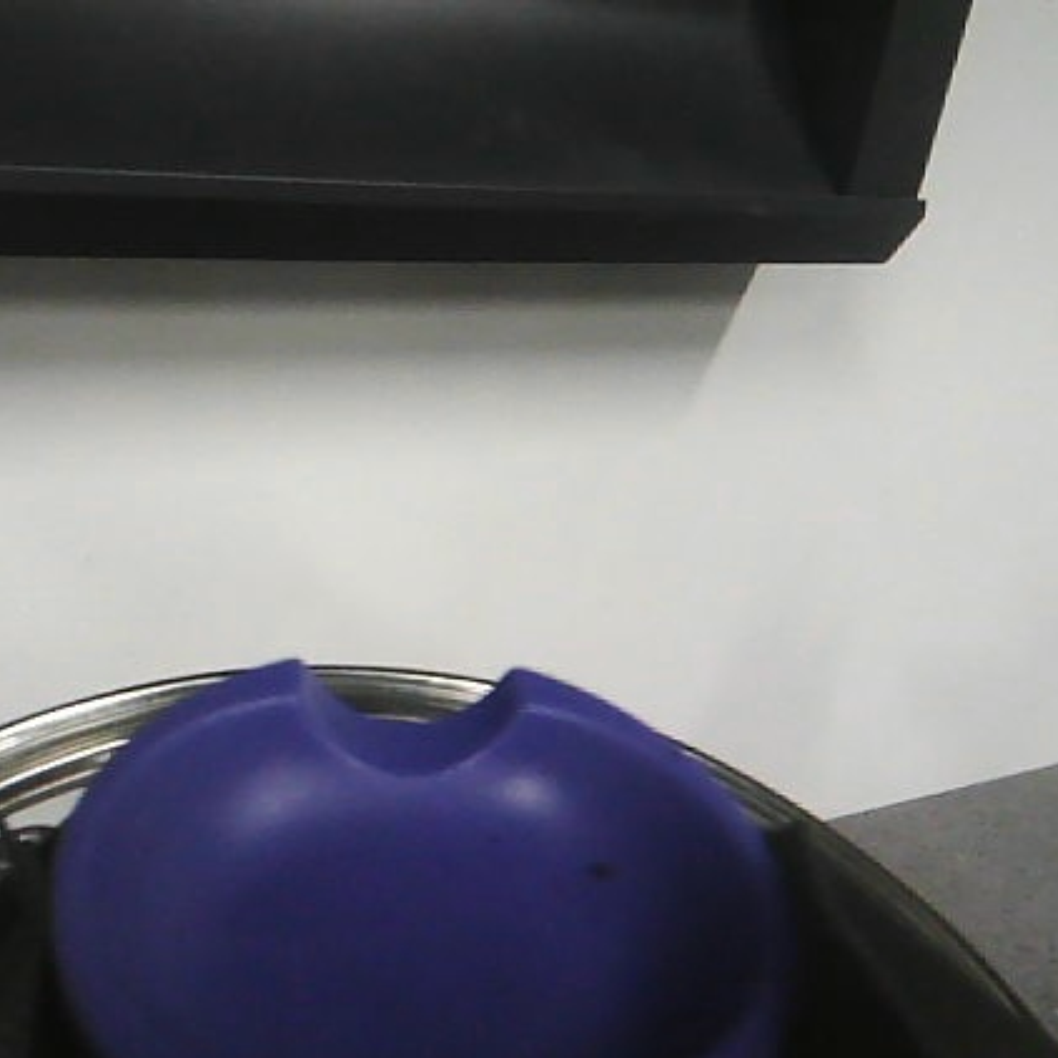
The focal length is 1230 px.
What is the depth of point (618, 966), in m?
0.108
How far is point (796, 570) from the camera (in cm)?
57.3
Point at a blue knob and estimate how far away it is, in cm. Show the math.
Pixel: (462, 958)
Edge pixels: (56, 932), (788, 932)
Apparent span = 788 − 56 = 732 px
True span ≈ 6.1 cm
Distance from the camera = focal length × true span ÷ apparent span = 1230 × 6.1 ÷ 732 = 10.2 cm
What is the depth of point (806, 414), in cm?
54.0
